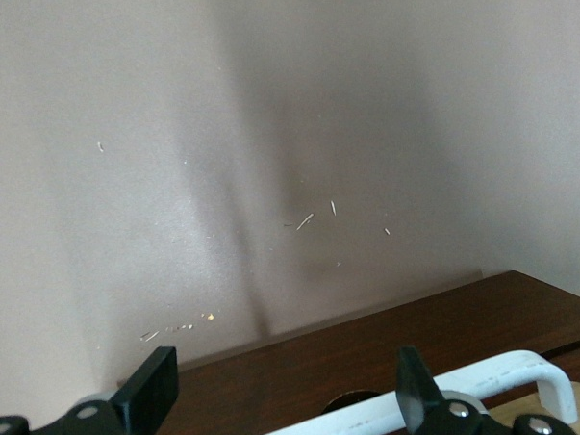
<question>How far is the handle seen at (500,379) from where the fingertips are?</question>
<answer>8.8cm</answer>
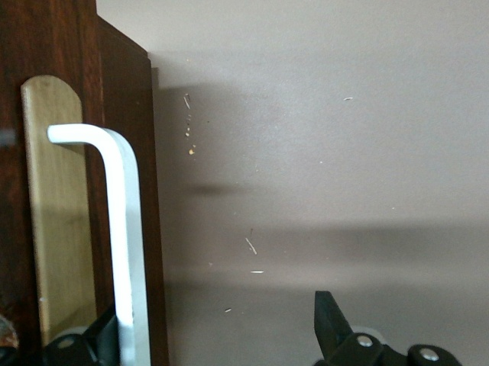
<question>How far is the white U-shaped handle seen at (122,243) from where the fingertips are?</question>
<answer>7.3cm</answer>
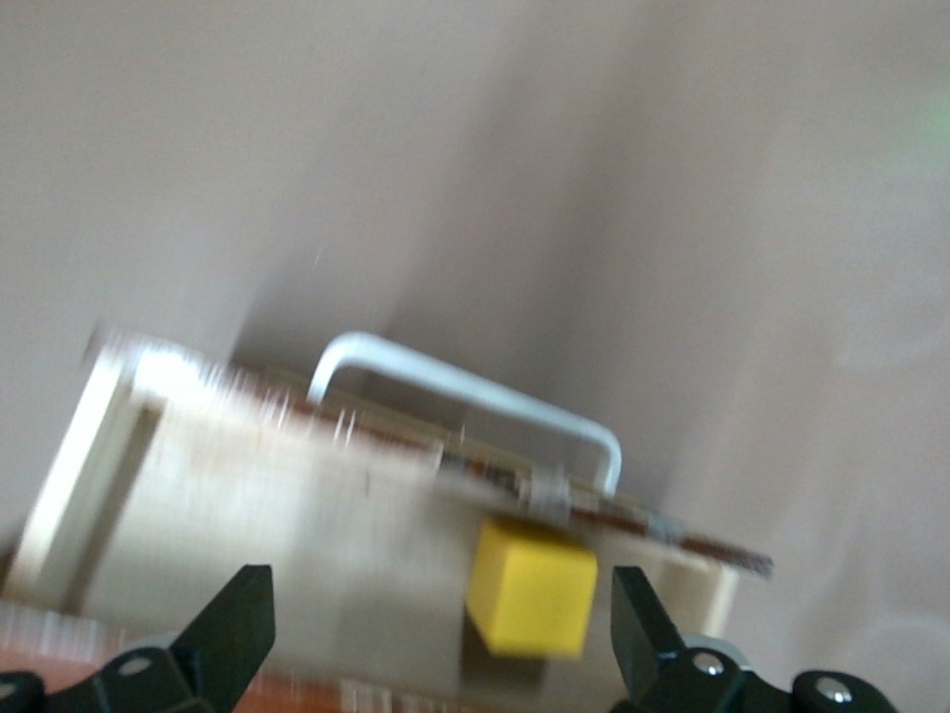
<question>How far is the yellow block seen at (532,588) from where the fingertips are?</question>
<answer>13.5cm</answer>
